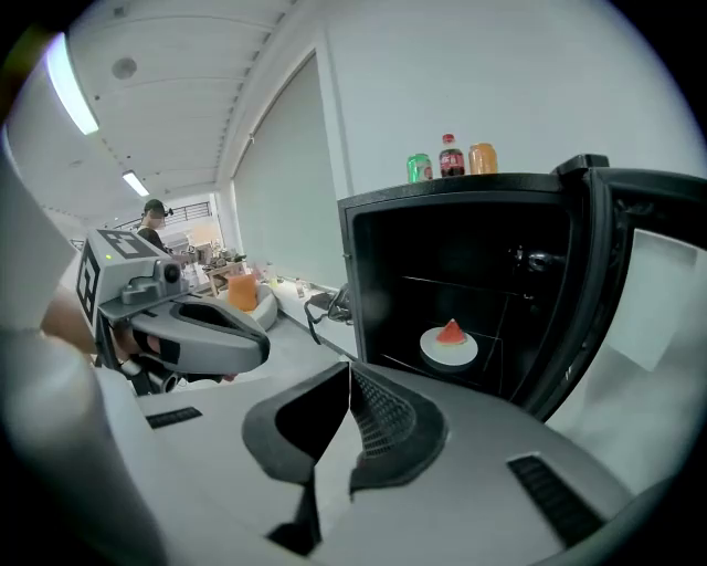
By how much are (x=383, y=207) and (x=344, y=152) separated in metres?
0.69

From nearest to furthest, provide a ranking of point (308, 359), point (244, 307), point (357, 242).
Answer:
point (357, 242) < point (308, 359) < point (244, 307)

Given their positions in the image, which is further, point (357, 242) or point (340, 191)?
point (340, 191)

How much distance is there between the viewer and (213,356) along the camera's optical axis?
82 mm

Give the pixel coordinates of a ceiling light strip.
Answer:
(69, 83)

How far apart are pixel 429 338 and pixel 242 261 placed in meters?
3.61

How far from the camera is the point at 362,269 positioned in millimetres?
359

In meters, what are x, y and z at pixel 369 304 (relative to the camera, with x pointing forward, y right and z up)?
(0.395, 0.037, -0.057)

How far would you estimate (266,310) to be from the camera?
1.89 metres

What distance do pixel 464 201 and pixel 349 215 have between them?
0.20m

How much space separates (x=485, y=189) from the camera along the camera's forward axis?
164 mm

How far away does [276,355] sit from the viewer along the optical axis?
4.871 ft

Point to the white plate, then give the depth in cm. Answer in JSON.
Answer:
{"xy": [449, 347], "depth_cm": 41.5}

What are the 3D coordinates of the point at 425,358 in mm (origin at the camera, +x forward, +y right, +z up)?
(416, 198, -215)

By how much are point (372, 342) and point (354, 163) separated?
2.517 ft

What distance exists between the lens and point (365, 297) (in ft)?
1.24

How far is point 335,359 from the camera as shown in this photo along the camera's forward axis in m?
1.39

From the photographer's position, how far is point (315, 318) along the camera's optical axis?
57.58 inches

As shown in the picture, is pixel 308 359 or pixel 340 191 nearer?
pixel 340 191
